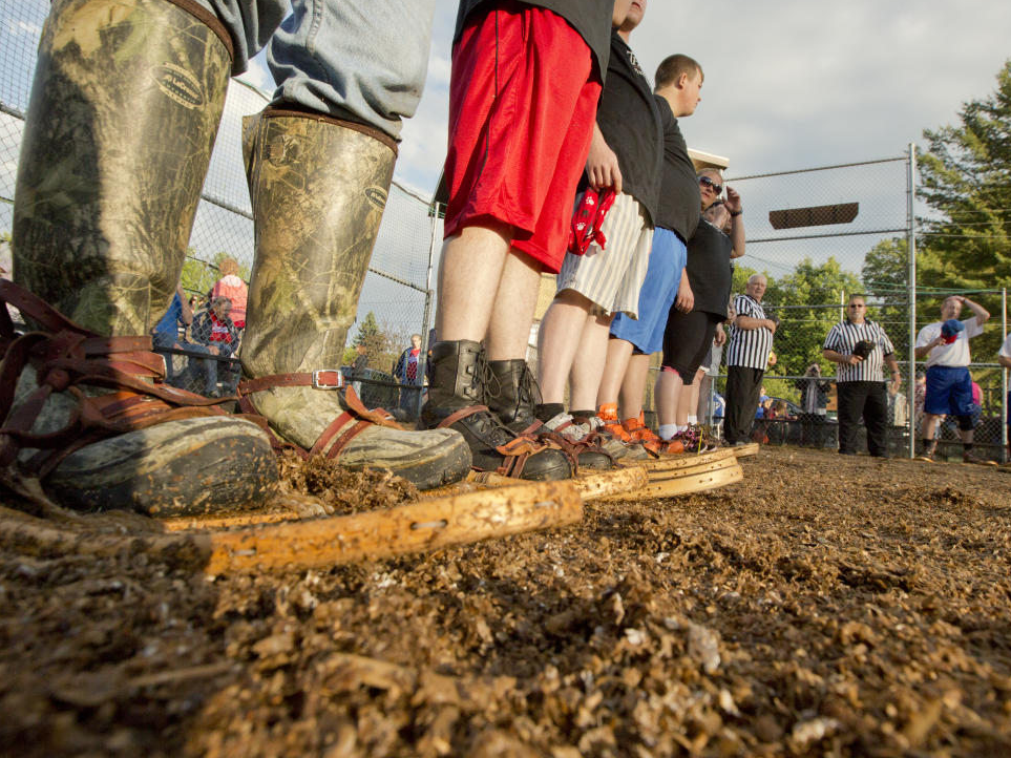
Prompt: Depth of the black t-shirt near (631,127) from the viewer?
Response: Approximately 244 cm.

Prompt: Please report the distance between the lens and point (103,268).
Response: It's roughly 115 cm from the lens.

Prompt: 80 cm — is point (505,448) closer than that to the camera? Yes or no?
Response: no

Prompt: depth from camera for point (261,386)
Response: Roughly 143 cm from the viewpoint.

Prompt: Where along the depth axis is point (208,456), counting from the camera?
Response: It's 108 cm away.

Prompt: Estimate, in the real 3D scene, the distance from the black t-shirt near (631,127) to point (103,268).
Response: Straight line: 172 cm.

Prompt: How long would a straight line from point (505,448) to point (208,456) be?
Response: ~65 cm

